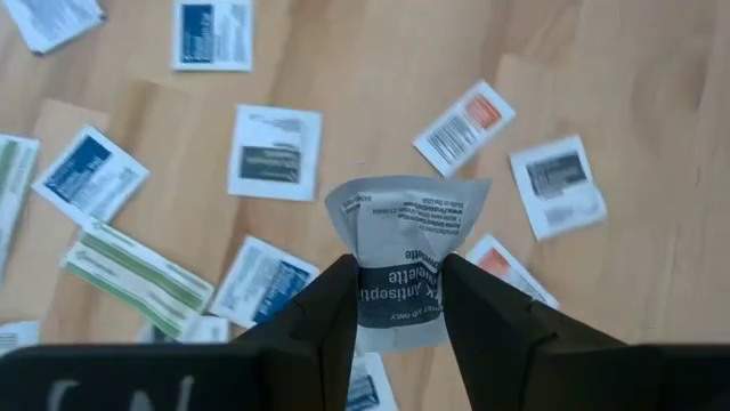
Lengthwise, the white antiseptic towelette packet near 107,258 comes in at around 8.6 centimetres.
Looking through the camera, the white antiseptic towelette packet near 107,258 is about 21.9 centimetres away.
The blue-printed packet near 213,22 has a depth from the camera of 23.5 centimetres.
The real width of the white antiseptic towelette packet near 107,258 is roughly 3.4 centimetres.
